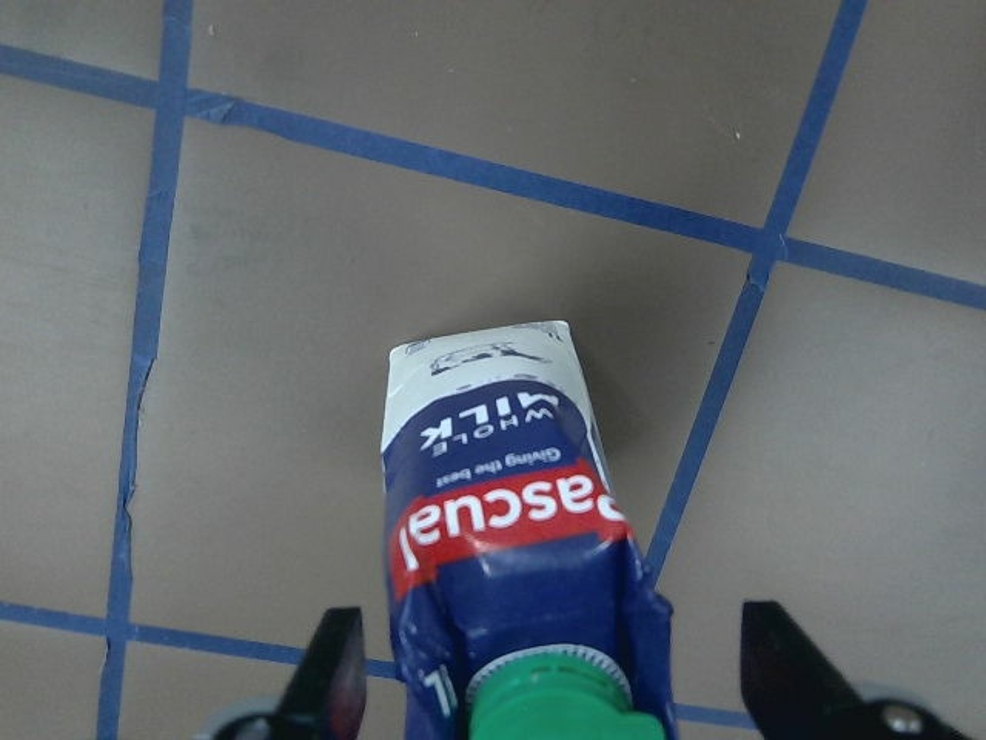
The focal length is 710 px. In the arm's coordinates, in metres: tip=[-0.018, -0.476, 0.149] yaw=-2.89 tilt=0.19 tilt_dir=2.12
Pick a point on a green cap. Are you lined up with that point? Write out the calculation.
Green cap: pixel (543, 694)
Where the gripper would land: (504, 408)
Error right in the image ≈ -0.006 m (measured in the arm's xy plane; from this camera angle, the point appears right of the landing spot)
Error up in the image ≈ 0.014 m (measured in the arm's xy plane; from this camera angle, the point appears below the landing spot)
Image right, in the arm's axes = (cos(yaw), sin(yaw)) = (cos(-2.89), sin(-2.89)) = (-0.969, -0.249)
Image up, in the arm's axes = (-sin(yaw), cos(yaw)) = (0.249, -0.969)
Move = error right × image right + error up × image up = -0.006 × (-0.969, -0.249) + 0.014 × (0.249, -0.969) = (0.009, -0.012) m
Target = tip + move = (-0.018, -0.476) + (0.009, -0.012) = (-0.009, -0.488) m
Distance to move = √(0.009² + (-0.012)²) = 0.015 m
Lined up (within 0.02 m)? 0.015 < 0.02, so yes
